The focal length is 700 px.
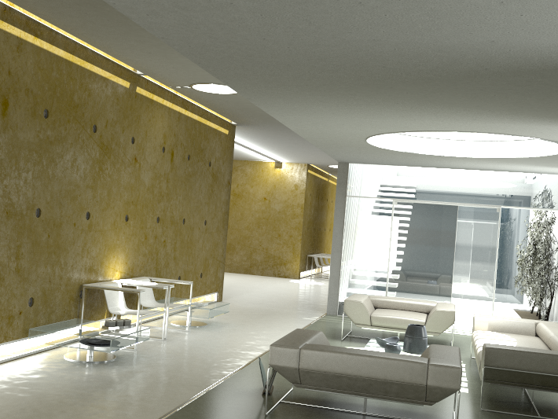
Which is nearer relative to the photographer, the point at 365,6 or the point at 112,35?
the point at 365,6

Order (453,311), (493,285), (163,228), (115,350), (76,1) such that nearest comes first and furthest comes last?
1. (76,1)
2. (115,350)
3. (453,311)
4. (163,228)
5. (493,285)

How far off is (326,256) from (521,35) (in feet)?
56.8

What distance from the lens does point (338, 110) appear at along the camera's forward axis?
6.97 m

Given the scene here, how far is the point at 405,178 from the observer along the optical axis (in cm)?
1209

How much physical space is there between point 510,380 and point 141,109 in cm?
558

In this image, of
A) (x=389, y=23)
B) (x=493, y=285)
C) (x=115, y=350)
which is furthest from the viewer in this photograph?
(x=493, y=285)

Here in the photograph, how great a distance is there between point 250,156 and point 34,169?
40.0 ft

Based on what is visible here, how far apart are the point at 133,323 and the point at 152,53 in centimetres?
371

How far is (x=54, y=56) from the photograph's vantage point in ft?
23.2

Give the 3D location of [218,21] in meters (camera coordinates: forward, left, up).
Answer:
(4.16, 0.36, 1.12)

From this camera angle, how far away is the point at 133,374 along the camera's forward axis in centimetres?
655

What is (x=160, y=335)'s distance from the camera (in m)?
8.82

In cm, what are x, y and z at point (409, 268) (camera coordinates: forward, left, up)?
(1197, -224, -101)

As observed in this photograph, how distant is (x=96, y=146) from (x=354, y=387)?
429cm

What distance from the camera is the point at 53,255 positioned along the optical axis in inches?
287

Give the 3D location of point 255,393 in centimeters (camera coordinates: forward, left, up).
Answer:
(621, 21, -164)

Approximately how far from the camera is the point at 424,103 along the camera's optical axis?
6.25 meters

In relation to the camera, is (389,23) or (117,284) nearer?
(389,23)

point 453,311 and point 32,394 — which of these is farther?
point 453,311

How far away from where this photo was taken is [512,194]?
1167 centimetres

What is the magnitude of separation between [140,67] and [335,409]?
15.9ft

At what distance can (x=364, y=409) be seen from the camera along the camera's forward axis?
5804 mm
